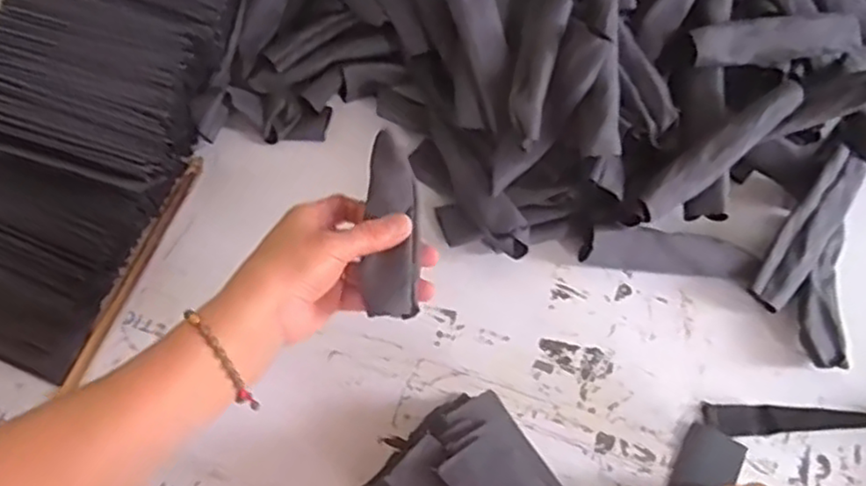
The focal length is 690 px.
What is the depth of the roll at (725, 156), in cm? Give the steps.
Edges: (639, 216), (800, 86)
Actual size ~ 16.0 cm
Apparent size = sqrt((800 - 639)**2 + (216 - 86)**2) = 207 px
Distance from the camera = focal length * actual size / apparent size = 690 * 16.0 / 207 = 53.3 cm
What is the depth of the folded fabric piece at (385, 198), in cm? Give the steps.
Edges: (389, 130), (388, 317)
Actual size ~ 12.8 cm
Apparent size = sqrt((389 - 388)**2 + (317 - 130)**2) = 187 px
Distance from the camera = focal length * actual size / apparent size = 690 * 12.8 / 187 = 47.2 cm
